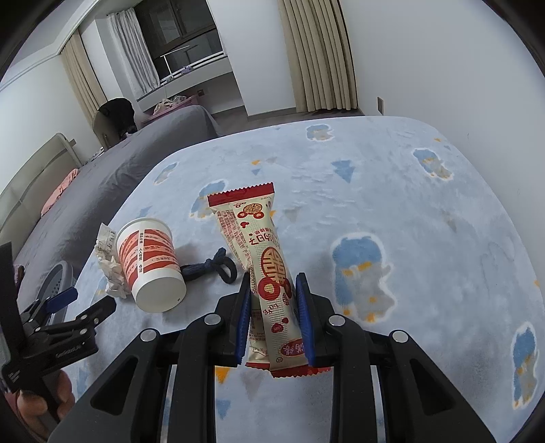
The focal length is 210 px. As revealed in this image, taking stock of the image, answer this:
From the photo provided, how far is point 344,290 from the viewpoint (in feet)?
0.525

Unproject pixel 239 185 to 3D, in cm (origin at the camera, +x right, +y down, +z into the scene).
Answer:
(-5.1, -7.0, 29.9)

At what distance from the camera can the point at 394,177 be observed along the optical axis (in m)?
0.233

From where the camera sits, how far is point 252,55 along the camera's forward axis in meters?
1.355

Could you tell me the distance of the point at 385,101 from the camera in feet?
2.641

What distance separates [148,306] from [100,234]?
110 mm

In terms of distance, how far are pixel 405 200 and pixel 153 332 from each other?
252mm

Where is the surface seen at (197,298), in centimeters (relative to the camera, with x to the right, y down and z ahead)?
(-7.5, 6.4, 18.8)

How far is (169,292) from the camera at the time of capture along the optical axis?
0.170 meters

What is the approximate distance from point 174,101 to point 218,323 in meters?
2.626

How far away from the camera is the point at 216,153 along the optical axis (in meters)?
0.409

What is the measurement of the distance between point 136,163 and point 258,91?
1.490 meters

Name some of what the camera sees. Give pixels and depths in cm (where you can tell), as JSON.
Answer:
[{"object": "pale blue patterned blanket", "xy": [392, 211], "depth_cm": 19.9}, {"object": "dark looped cord", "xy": [211, 266]}, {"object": "long snack wrapper", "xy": [269, 269], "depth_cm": 11.1}]

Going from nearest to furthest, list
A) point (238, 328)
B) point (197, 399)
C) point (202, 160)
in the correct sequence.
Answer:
point (197, 399) → point (238, 328) → point (202, 160)

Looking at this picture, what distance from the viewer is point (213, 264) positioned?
0.199 metres

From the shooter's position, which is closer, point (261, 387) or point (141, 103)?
point (261, 387)

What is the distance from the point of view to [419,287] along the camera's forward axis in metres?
0.140

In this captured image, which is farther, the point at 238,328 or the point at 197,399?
the point at 238,328
